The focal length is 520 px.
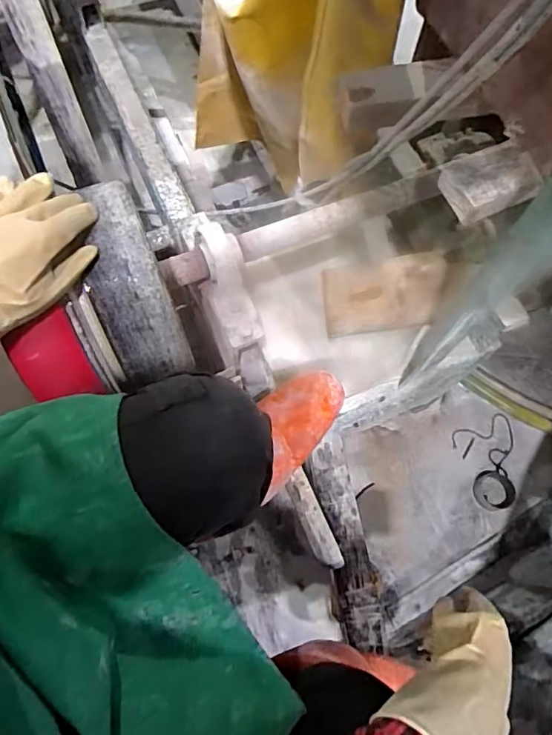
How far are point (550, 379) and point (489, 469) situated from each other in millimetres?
289

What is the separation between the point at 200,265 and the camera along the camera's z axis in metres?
0.693

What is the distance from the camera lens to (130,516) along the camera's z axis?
14.17 inches

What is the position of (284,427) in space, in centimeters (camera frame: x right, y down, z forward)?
(1.2, 8.6, 73.2)

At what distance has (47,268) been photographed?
50.3 cm

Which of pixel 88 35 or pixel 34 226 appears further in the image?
pixel 88 35

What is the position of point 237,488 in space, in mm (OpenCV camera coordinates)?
(-28, 90, 383)

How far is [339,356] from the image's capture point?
0.898m

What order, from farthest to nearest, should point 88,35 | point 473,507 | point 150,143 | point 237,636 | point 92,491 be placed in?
point 473,507 → point 88,35 → point 150,143 → point 237,636 → point 92,491

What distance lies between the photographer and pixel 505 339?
53.47 inches

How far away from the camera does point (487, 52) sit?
1.459ft

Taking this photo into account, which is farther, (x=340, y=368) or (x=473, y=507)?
(x=473, y=507)

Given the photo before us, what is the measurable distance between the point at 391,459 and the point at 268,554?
1.215ft

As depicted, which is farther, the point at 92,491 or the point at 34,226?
the point at 34,226

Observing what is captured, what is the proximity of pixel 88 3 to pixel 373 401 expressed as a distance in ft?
3.098

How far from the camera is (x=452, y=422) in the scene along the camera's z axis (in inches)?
50.47

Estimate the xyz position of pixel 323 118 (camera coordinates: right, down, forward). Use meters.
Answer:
(0.070, -0.365, 0.757)

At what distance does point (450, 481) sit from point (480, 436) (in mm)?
145

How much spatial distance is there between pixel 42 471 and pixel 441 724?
0.339m

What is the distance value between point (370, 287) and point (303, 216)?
8.80 inches

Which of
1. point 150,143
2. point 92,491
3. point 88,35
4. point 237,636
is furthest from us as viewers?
point 88,35

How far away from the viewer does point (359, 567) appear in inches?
34.28

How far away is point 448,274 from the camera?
855 mm
